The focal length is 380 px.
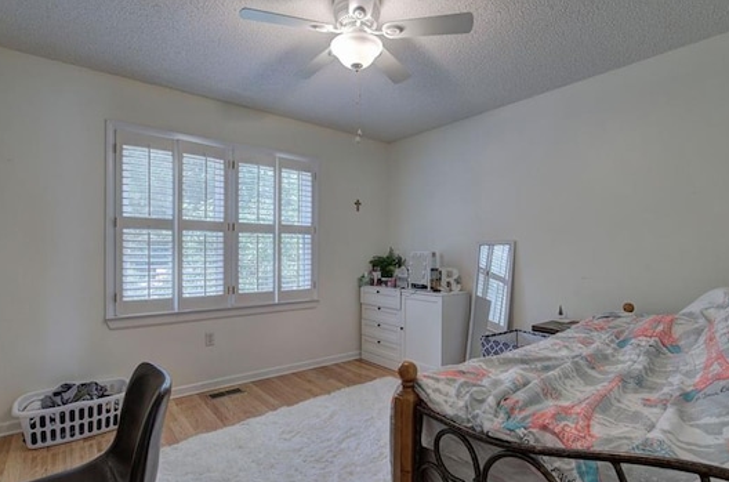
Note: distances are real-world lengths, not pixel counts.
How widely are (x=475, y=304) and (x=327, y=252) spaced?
1651 mm

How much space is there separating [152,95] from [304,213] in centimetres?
167

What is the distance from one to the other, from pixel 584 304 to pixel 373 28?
2.51 m

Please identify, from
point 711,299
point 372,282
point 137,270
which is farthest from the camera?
point 372,282

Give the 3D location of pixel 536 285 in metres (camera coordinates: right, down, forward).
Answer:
(1.49, 0.39, 3.30)

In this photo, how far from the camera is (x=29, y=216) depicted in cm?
266

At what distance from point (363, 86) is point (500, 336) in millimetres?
2400

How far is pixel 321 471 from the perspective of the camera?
2.10 meters

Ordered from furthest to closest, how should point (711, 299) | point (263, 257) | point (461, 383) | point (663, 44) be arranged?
1. point (263, 257)
2. point (663, 44)
3. point (711, 299)
4. point (461, 383)

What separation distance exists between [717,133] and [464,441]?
265 cm

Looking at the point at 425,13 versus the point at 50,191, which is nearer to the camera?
the point at 425,13

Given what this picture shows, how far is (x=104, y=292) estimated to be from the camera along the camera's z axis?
2920 mm

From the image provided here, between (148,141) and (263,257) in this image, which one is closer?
(148,141)

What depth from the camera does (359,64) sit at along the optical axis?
6.70 ft

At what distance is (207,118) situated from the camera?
3447 millimetres

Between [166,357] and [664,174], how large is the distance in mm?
4040

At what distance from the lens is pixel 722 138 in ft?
7.94

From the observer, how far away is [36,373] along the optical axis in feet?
8.68

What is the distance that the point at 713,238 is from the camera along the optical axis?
242cm

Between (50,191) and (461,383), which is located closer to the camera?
(461,383)

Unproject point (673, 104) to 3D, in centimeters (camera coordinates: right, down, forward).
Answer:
(207, -91, 263)

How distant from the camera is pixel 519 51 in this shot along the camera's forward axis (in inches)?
104

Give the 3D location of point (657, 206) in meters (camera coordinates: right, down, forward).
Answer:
(2.02, -0.23, 2.65)
